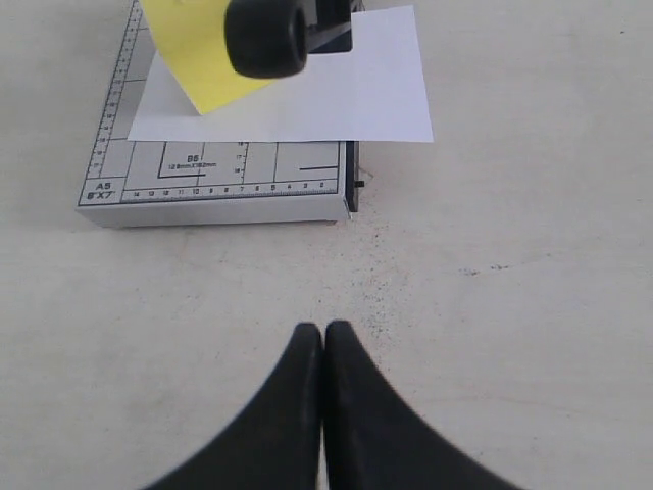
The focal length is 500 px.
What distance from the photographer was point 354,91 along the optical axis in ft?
1.048

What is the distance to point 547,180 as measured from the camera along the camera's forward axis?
309 mm

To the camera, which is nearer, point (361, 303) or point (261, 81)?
point (361, 303)

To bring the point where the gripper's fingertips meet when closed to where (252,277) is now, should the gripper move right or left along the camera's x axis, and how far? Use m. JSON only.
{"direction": "left", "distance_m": 0.046}

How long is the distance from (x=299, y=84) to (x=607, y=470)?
273 millimetres

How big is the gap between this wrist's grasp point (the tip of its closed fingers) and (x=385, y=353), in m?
0.172

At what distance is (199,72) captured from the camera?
0.305 m

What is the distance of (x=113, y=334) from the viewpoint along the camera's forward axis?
0.322 metres

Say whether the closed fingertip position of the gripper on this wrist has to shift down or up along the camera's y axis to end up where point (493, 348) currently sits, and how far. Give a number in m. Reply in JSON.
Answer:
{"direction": "down", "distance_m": 0.036}

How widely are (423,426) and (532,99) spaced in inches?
12.10

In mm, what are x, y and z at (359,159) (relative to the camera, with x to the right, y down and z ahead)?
(23, -43, 340)

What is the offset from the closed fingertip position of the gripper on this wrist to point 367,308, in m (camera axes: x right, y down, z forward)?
(0.026, 0.018, 0.176)

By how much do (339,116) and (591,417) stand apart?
213mm

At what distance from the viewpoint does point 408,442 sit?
70mm

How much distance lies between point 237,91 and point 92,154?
10.7 centimetres

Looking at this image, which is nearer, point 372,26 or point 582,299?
point 582,299

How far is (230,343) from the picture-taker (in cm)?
30.4

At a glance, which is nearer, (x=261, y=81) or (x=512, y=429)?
(x=512, y=429)

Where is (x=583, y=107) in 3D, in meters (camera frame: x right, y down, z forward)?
(0.165, -0.074, 0.325)

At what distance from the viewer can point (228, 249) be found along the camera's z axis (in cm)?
33.2

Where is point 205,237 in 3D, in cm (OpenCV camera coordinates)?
(-8.1, 0.9, 33.9)

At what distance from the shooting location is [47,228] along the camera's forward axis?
0.369 m

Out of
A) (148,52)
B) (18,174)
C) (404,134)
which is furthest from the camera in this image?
(18,174)

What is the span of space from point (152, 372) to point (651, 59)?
1.225ft

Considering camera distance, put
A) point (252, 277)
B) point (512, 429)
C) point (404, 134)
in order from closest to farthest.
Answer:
point (512, 429) < point (404, 134) < point (252, 277)

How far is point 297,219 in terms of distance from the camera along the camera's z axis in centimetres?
31.9
